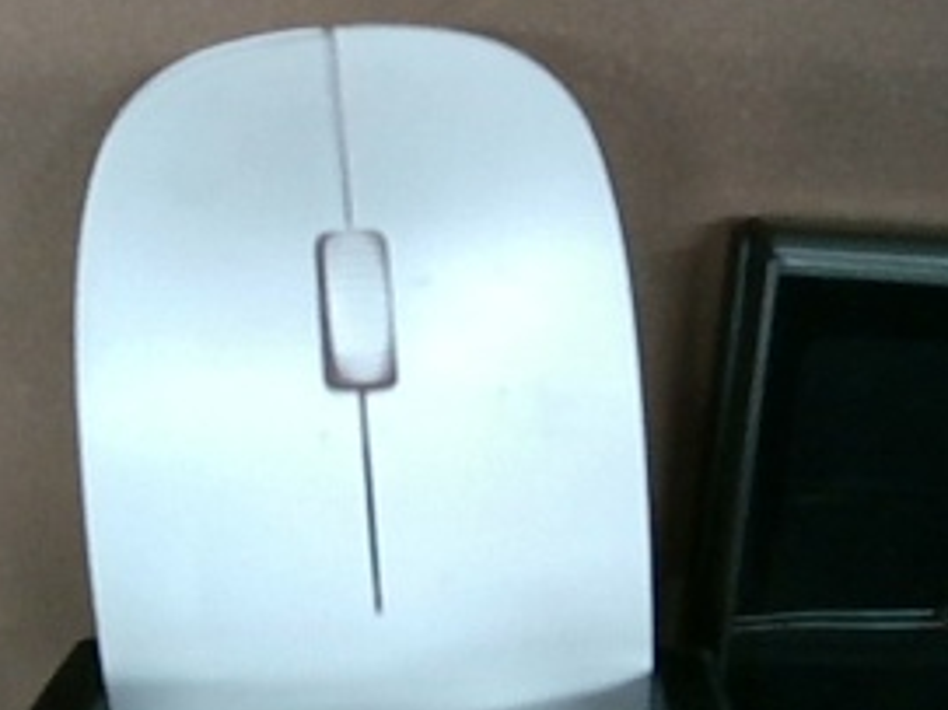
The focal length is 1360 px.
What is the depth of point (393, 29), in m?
0.139
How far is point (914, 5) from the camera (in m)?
0.151
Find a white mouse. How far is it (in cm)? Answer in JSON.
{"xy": [369, 529], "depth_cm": 13.9}
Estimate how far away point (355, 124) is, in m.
0.137
